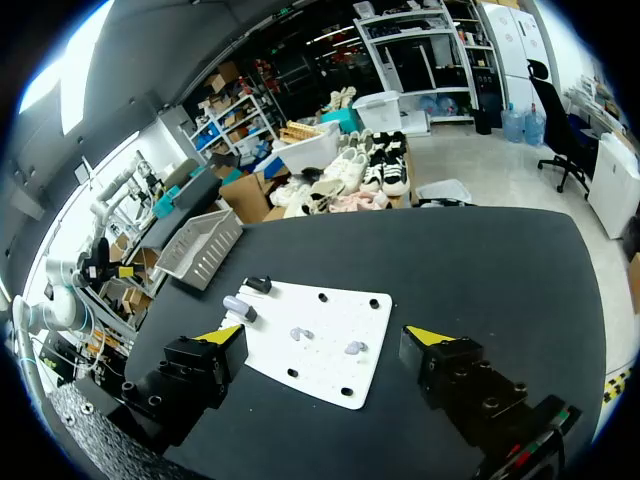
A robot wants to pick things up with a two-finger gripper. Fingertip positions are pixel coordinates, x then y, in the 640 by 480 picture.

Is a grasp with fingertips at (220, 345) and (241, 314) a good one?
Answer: No

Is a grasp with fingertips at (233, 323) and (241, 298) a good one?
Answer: Yes

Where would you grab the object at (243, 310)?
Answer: [[238, 323], [249, 300]]

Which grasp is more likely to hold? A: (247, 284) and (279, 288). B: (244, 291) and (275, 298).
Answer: A

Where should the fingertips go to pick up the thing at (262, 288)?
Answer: [[252, 296], [261, 276]]

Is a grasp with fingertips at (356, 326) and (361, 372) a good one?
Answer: Yes

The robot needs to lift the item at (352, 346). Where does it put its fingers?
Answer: [[348, 340], [366, 359]]

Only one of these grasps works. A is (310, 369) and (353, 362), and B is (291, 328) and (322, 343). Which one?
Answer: B

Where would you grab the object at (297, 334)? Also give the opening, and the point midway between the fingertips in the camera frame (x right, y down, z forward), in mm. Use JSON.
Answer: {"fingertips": [[295, 356], [313, 318]], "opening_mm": 61, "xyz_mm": [-28, 119, 274]}

